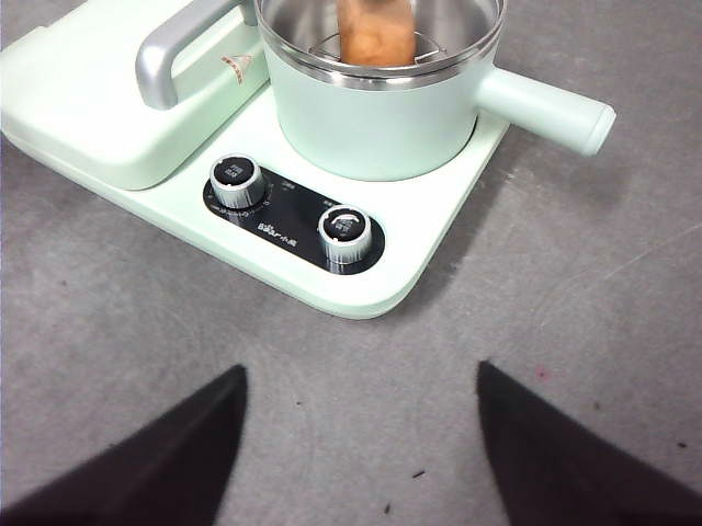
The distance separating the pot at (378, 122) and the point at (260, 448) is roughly 21 cm.
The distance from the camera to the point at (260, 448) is 31 cm.
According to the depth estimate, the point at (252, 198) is 33 cm from the camera.
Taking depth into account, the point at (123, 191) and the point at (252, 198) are 9 cm apart.
